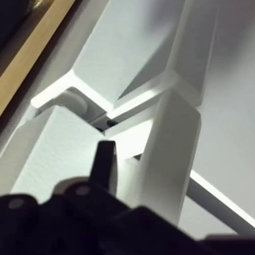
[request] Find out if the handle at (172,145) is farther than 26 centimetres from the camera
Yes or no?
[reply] No
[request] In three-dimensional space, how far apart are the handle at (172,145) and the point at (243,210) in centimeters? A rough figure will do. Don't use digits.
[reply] Nineteen centimetres
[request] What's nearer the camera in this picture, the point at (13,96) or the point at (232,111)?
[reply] The point at (13,96)
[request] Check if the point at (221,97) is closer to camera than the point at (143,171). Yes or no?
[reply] No
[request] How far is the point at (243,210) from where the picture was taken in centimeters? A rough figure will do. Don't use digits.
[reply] Thirty-six centimetres
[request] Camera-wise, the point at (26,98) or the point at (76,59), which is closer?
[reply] The point at (76,59)
